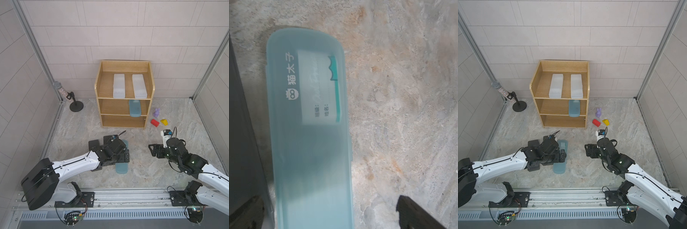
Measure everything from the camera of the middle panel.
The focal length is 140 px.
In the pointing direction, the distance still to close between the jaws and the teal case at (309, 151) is 44 millimeters.
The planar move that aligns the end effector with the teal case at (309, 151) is 21 millimeters to the left and 2 millimeters up.
